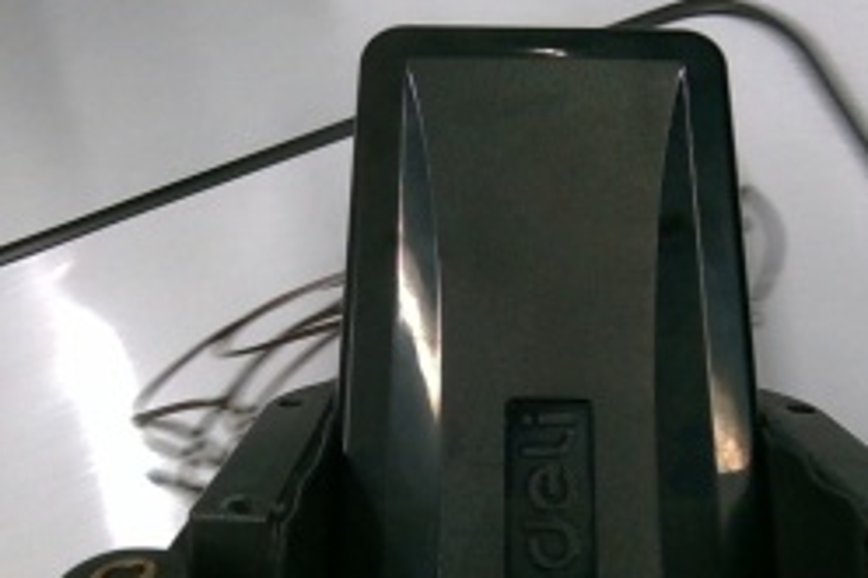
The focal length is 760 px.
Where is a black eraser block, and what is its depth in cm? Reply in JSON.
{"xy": [540, 436], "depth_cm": 7.9}
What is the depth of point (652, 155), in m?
0.087
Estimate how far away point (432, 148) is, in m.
0.089
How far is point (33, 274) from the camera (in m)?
0.126
